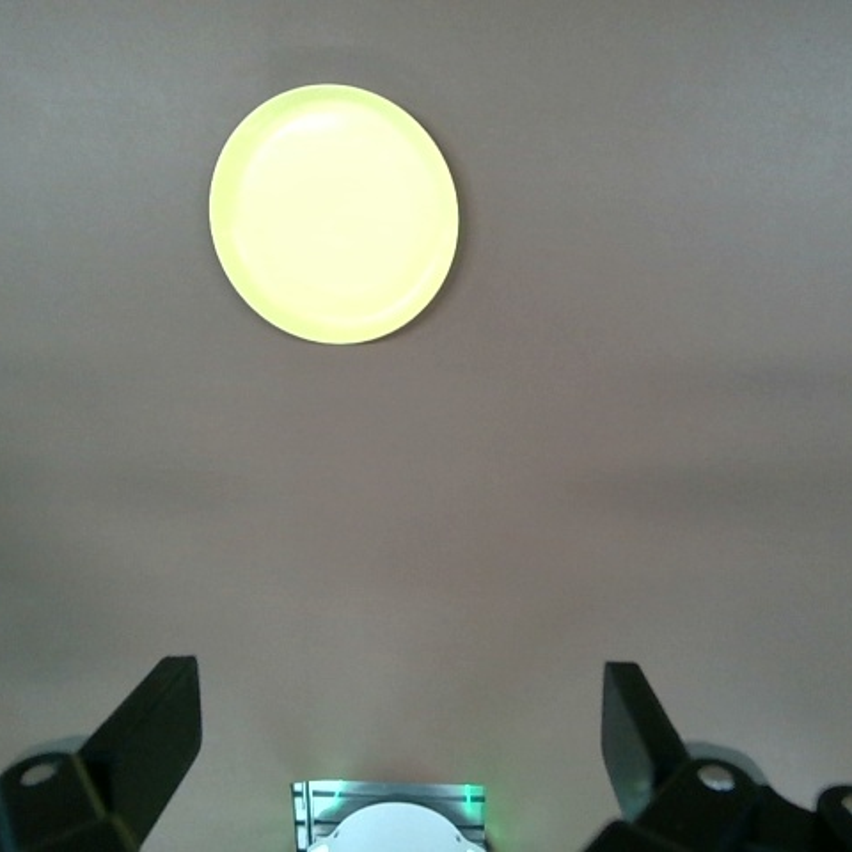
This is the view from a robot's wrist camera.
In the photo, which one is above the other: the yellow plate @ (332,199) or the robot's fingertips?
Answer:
The yellow plate @ (332,199)
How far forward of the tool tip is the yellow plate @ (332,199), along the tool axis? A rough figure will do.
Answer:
38 centimetres
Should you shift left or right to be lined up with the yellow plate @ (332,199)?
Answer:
Left
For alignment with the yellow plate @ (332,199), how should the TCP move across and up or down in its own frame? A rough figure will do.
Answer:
Left 8 centimetres / up 19 centimetres
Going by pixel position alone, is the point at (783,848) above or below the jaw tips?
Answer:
Below
